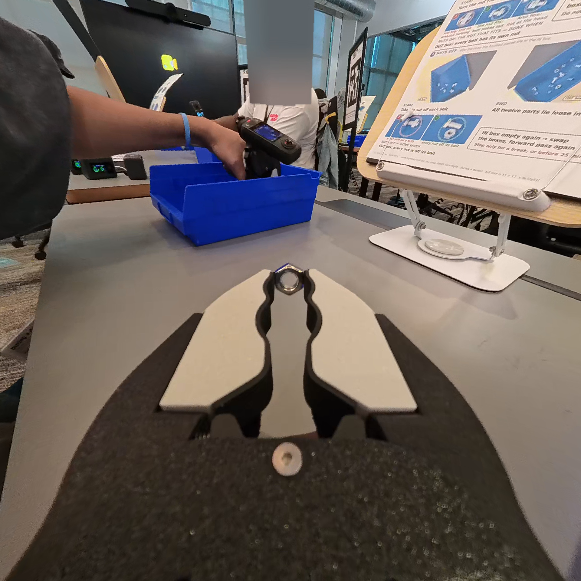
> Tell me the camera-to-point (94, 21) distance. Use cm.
250.7 centimeters
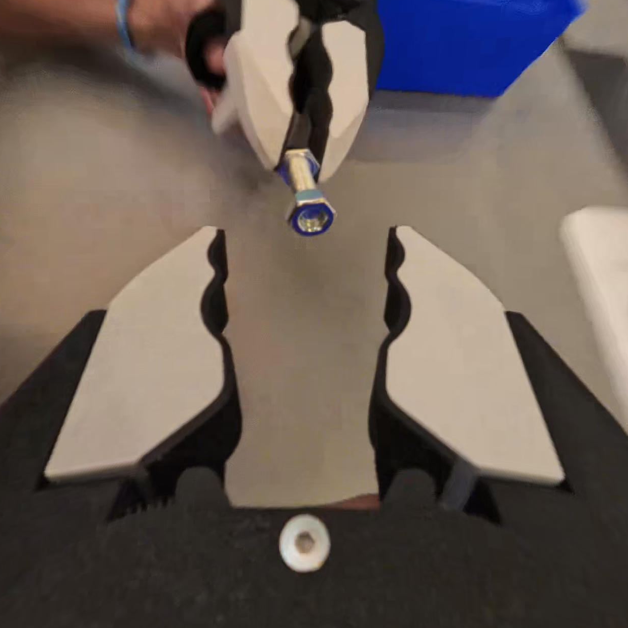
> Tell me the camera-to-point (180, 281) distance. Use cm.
9.9 centimeters
